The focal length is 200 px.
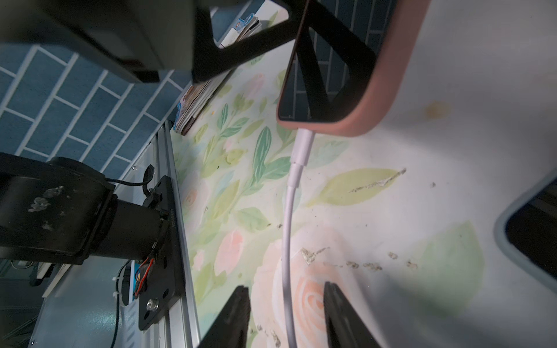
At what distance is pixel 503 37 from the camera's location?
11.9 centimetres

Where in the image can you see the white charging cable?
(287, 229)

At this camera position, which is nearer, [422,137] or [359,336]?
[359,336]

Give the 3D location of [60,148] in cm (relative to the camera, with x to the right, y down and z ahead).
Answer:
(-47.0, -6.5, 41.6)

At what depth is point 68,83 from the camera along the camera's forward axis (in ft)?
1.22

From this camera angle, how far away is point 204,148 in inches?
11.91

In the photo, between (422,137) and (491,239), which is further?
(422,137)

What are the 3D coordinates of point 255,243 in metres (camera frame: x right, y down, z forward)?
(-0.023, 0.052, 0.175)

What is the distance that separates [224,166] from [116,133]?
1.229 ft

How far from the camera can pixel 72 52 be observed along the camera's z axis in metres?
0.35

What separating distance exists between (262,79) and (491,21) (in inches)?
8.81

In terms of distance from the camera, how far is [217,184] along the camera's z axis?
0.24m

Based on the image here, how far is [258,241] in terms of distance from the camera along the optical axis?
174 mm

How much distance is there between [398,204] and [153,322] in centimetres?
26.4

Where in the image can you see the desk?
[392, 151]

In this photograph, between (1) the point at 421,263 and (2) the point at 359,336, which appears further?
(1) the point at 421,263

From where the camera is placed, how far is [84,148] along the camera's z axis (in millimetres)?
436

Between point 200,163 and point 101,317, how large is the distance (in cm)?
26.2

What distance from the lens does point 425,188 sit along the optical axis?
114 millimetres
